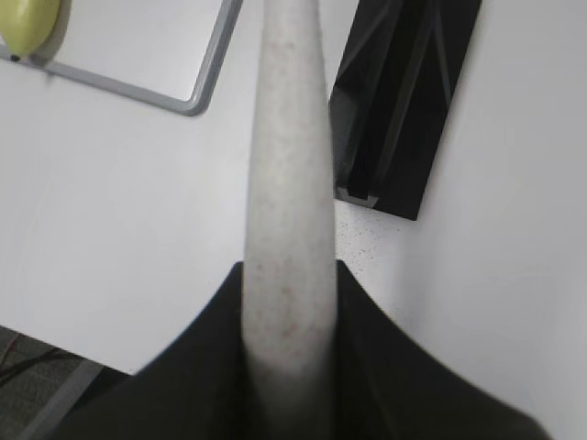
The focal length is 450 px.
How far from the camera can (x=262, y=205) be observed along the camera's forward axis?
91 mm

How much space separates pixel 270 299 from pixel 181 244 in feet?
0.810

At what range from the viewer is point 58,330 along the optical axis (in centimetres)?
33.4

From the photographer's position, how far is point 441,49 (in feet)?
0.712

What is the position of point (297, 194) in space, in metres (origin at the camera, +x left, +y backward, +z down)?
(0.000, -0.090, -0.002)

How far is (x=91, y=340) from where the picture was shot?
0.329m

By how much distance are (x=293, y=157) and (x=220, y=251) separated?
0.236 meters

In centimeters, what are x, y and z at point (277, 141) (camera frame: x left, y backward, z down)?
(0.4, -9.3, -1.3)

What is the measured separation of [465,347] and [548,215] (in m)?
0.099

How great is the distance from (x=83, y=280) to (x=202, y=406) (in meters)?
0.308

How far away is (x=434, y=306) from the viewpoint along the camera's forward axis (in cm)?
29.4

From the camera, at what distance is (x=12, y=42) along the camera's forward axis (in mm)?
313

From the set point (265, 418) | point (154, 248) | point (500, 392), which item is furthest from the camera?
point (154, 248)

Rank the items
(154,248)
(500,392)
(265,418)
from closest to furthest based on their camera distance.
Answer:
(265,418), (500,392), (154,248)

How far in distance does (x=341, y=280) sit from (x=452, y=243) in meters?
0.209

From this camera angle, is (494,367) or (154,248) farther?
(154,248)

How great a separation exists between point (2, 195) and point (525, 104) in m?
0.378

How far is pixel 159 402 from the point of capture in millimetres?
62

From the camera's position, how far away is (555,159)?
0.940ft

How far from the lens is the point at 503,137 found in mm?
292

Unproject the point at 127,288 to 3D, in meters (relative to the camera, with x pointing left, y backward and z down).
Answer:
(0.121, -0.327, 0.062)

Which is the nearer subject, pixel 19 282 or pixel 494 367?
pixel 494 367
